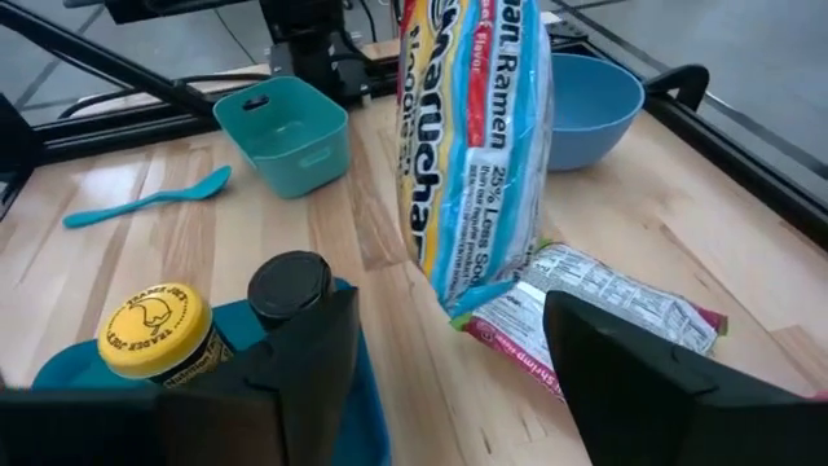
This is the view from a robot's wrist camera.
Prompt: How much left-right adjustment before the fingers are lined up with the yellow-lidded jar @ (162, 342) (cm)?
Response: Left by 12.8 cm

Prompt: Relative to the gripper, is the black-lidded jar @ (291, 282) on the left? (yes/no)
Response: Yes

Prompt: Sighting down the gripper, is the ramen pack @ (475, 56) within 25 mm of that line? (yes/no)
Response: No

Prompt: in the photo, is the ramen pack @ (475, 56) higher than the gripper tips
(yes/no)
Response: Yes

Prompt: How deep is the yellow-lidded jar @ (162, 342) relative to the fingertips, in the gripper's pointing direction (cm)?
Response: 6.9 cm

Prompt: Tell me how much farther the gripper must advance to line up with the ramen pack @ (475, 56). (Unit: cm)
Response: 3.0 cm

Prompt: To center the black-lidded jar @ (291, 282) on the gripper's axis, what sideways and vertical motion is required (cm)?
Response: Left by 7.4 cm / down by 4.4 cm

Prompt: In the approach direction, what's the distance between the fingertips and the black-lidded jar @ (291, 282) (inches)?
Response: 3.9 in

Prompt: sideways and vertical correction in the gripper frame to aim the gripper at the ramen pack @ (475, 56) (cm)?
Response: Right by 0.6 cm / up by 6.1 cm

